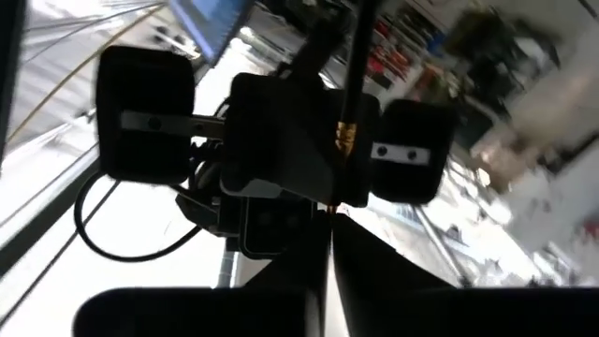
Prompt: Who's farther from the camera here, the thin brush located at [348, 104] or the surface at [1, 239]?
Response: The surface at [1, 239].

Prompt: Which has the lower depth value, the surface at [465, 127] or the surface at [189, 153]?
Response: The surface at [189, 153].

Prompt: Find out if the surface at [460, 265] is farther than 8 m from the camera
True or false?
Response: False.

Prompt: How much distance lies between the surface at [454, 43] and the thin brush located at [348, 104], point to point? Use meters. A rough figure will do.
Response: 4.9 m.

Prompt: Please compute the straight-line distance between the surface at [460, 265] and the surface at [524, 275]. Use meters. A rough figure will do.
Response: 0.8 m.

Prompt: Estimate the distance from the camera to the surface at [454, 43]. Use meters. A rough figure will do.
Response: 4.1 m.

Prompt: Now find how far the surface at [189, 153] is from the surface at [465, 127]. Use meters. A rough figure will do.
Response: 4.5 m.

